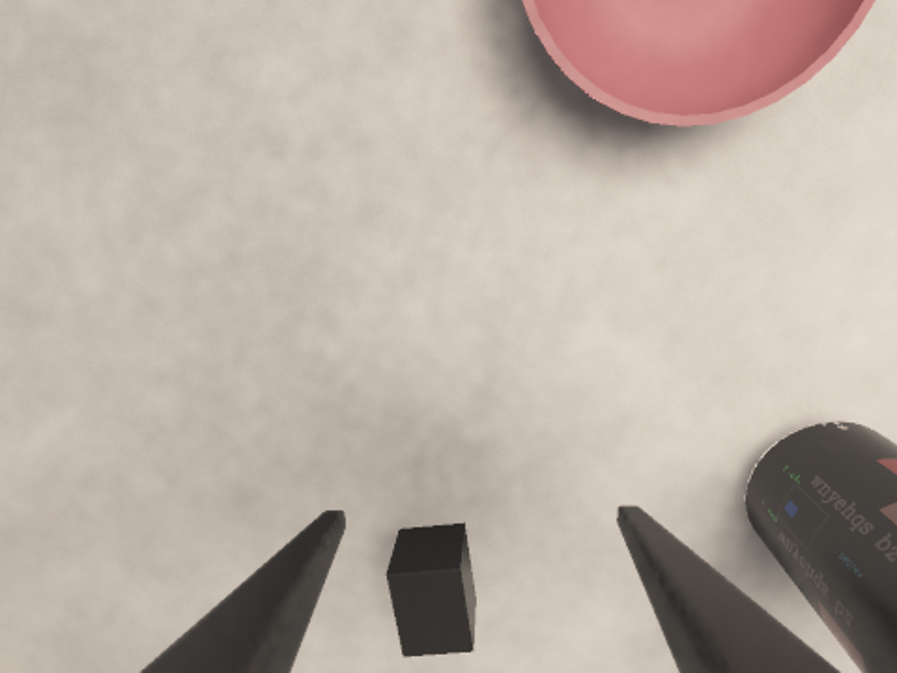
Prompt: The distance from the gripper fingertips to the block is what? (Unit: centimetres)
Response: 10.0 centimetres

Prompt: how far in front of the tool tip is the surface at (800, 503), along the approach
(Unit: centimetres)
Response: 5.4 centimetres

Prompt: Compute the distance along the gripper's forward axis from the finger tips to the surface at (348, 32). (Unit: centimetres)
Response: 8.8 centimetres

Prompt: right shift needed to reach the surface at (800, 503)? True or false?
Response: true

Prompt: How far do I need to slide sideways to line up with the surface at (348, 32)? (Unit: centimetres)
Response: left by 4.6 centimetres

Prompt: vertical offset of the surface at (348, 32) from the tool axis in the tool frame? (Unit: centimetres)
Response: up by 13.6 centimetres

